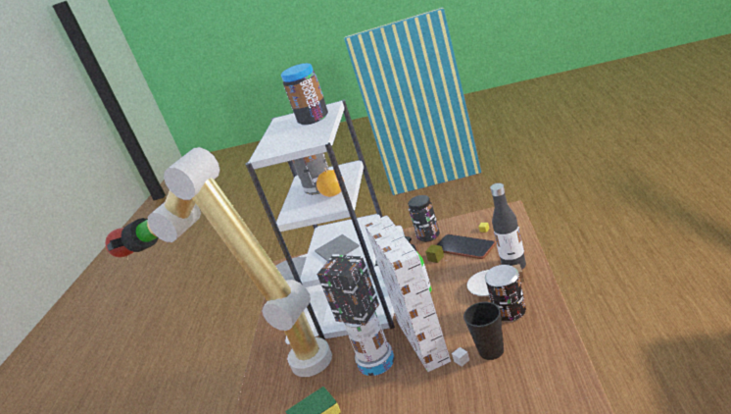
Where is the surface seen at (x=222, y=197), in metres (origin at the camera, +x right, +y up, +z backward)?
(-0.297, 0.019, -1.295)

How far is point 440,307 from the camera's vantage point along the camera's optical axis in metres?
1.513

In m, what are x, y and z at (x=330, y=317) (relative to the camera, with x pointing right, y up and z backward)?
(-0.088, -0.280, -1.577)

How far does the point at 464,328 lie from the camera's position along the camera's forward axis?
1.425m

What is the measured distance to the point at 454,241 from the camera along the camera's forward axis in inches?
67.97

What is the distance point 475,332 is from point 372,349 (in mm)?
228

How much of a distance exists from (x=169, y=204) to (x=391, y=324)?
58.2 cm

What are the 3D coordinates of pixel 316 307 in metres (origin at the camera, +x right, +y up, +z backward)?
(-0.132, -0.268, -1.660)

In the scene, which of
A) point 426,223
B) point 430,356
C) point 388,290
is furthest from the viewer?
point 426,223

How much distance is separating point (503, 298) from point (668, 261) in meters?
1.388

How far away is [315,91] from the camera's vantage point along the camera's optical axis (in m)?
1.374

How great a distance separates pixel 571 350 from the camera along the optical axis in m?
1.274

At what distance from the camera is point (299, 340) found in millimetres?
1408

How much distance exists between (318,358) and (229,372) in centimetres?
134.2

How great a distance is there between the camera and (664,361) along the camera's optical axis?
203.3cm

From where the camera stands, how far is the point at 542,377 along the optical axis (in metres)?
1.237

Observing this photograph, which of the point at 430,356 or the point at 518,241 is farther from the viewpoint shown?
the point at 518,241

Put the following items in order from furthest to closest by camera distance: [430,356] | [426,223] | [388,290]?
[426,223] → [388,290] → [430,356]

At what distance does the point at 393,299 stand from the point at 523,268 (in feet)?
1.187

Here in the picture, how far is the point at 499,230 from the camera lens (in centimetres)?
149.5

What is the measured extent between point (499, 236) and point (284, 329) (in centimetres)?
55.6
